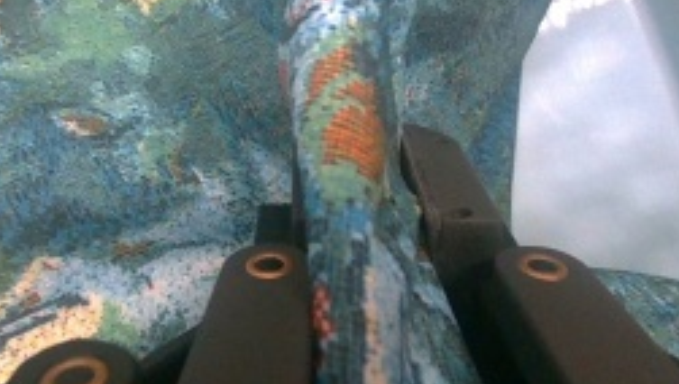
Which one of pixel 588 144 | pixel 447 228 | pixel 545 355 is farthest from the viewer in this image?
pixel 588 144

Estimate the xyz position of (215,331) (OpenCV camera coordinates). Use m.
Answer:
(-0.014, 0.015, 0.065)

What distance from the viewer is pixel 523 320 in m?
0.067

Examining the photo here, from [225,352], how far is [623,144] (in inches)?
6.36

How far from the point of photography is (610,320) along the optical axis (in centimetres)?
6.6

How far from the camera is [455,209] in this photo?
8.4cm

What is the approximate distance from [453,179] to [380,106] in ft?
0.055

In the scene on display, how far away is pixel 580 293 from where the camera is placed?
0.071 metres

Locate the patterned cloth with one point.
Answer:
(82,96)

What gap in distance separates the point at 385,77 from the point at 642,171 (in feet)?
0.429

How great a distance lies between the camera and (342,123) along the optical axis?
0.081 metres

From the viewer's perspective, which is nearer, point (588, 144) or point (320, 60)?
point (320, 60)

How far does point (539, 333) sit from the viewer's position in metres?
0.064

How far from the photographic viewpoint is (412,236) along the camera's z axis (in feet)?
0.268

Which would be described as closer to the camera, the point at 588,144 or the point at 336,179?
the point at 336,179

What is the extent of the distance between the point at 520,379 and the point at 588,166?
5.32 inches

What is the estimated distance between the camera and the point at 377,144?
82mm

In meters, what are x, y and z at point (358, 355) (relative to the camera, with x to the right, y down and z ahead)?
(0.002, 0.018, 0.066)
